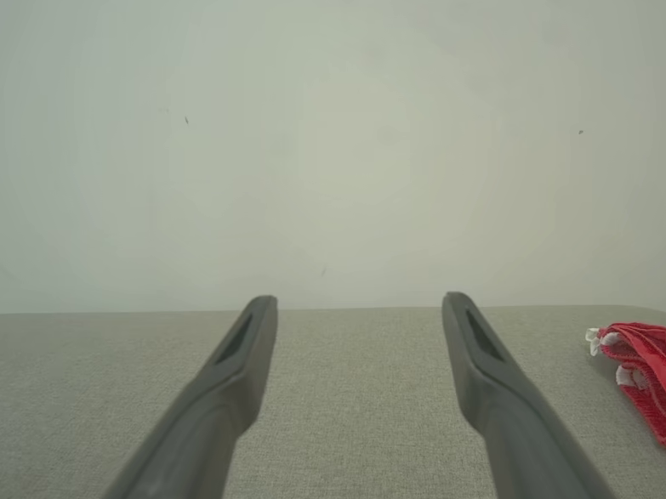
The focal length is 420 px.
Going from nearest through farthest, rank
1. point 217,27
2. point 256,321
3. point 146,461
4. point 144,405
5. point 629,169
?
1. point 146,461
2. point 256,321
3. point 144,405
4. point 629,169
5. point 217,27

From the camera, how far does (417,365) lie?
0.372 meters

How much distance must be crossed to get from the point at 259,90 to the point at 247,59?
0.142 ft

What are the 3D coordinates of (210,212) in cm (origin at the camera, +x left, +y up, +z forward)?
(19.3, 5.8, 69.5)

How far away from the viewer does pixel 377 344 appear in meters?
0.415

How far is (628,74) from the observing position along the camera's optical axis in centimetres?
53.6

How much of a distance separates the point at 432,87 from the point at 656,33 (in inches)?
11.74

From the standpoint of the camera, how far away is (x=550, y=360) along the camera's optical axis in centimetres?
36.0

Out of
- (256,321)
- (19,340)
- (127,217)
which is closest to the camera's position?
(256,321)

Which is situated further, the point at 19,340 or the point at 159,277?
the point at 159,277

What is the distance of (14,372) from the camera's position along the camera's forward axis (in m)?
0.429

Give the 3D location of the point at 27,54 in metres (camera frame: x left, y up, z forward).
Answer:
(0.460, 0.293, 0.688)

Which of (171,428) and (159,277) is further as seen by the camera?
(159,277)

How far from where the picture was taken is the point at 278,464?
0.275 meters

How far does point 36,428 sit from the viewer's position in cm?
33.9

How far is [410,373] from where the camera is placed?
1.179 ft

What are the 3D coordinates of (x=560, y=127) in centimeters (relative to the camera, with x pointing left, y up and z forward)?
(-32.0, 17.3, 56.8)

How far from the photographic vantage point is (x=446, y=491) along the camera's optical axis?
0.240 m

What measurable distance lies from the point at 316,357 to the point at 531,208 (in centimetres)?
40.7

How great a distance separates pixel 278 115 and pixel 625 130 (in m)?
0.494

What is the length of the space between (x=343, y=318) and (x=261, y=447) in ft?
0.726

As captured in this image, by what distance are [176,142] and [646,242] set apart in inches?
28.83

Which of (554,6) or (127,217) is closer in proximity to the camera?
(554,6)
